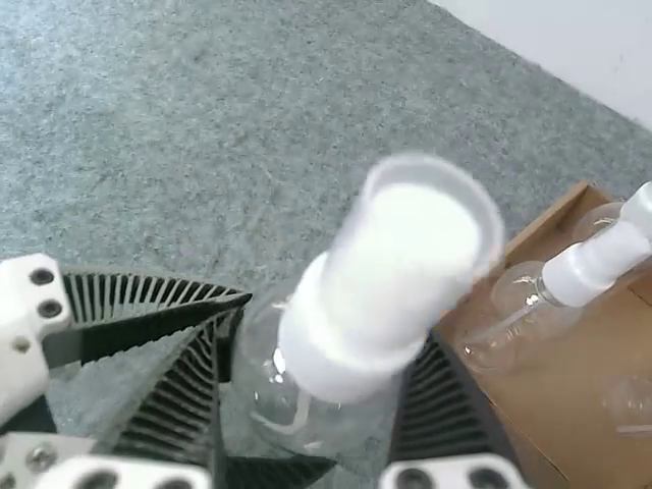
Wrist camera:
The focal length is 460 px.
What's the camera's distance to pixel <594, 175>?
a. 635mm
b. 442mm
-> b.
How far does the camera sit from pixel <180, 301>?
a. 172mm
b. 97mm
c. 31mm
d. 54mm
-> a.
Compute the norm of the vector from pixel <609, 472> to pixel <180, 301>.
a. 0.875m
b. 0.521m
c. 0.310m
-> c.
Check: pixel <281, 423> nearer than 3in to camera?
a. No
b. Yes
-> a.
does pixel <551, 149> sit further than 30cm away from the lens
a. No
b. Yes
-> b.
